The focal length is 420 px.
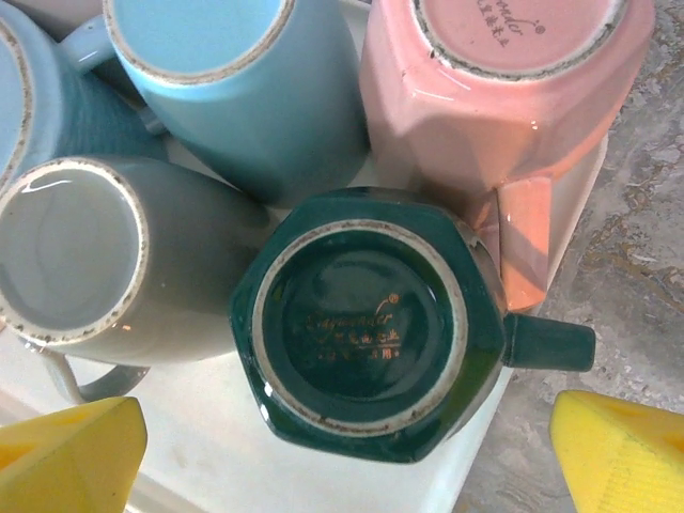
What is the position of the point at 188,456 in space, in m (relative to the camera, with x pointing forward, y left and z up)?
(0.207, 0.077, -0.100)

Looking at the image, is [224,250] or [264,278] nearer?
[264,278]

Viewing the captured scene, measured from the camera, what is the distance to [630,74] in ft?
0.32

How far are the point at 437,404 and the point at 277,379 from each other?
35 millimetres

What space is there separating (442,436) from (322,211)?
5.6cm

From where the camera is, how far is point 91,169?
0.376 feet

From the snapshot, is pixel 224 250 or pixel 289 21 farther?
pixel 224 250

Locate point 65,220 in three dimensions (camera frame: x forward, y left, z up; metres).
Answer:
(0.116, 0.078, 0.010)

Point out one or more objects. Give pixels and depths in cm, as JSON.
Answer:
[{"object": "light blue mug", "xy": [224, 63], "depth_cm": 11.1}, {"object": "white tray", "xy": [214, 449], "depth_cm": 20.5}, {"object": "dark green mug", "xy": [370, 326], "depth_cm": 9.1}, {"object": "grey mug", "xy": [75, 257], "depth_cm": 11.4}, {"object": "pink faceted mug", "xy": [513, 75], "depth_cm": 9.1}]

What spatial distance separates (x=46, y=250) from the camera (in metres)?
0.12

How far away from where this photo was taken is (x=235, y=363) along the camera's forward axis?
0.684 ft

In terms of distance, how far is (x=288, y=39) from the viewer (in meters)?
0.11

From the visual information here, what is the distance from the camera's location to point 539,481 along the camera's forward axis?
187 mm

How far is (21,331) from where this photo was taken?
0.11 meters

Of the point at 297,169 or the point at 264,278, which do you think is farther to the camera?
the point at 297,169

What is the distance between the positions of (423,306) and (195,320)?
0.266 ft

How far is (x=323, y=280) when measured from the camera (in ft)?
0.31

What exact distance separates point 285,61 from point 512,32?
5.9 cm
